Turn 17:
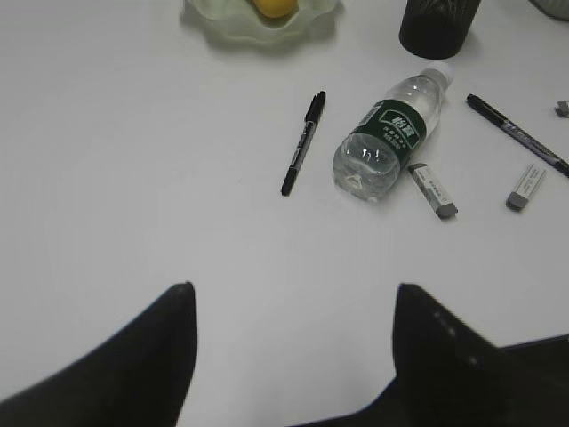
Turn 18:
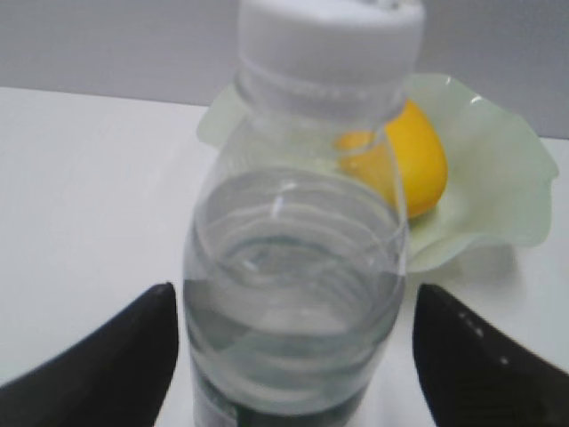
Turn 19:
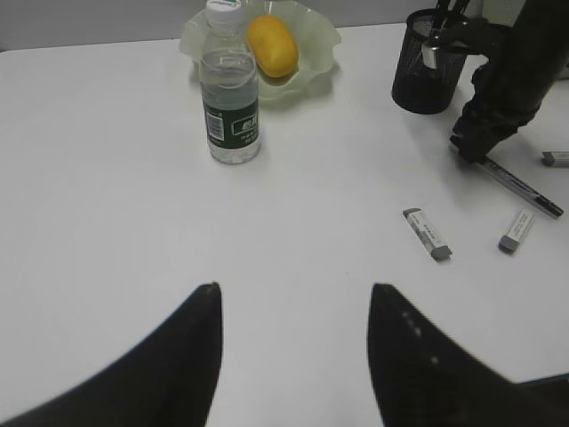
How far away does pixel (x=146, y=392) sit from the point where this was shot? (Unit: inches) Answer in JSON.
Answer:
{"answer_in": 2.8}
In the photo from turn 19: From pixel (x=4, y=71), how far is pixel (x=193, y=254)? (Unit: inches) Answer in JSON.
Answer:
{"answer_in": 16.4}
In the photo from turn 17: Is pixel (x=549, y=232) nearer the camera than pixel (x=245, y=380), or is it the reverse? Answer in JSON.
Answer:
{"answer": "pixel (x=245, y=380)"}
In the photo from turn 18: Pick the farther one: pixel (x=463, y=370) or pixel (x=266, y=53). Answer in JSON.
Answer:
{"answer": "pixel (x=266, y=53)"}
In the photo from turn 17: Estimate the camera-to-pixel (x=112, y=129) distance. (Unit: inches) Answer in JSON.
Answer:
{"answer_in": 17.8}
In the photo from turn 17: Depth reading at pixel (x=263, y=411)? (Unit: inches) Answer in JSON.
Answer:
{"answer_in": 12.1}
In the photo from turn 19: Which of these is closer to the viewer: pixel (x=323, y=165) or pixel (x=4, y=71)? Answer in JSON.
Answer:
{"answer": "pixel (x=323, y=165)"}
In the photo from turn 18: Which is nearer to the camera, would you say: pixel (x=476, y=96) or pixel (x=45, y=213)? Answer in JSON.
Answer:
{"answer": "pixel (x=45, y=213)"}
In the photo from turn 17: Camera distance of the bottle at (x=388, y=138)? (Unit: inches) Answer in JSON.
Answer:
{"answer_in": 14.9}
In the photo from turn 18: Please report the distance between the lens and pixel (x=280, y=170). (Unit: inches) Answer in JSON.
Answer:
{"answer_in": 11.7}
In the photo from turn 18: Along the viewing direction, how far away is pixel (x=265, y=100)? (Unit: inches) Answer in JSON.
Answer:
{"answer_in": 11.7}
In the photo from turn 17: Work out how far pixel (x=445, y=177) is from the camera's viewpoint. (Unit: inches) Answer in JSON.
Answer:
{"answer_in": 16.8}
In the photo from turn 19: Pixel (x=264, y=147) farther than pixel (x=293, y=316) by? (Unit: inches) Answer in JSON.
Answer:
{"answer_in": 5.6}
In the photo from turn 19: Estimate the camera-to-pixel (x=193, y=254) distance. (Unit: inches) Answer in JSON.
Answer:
{"answer_in": 16.0}
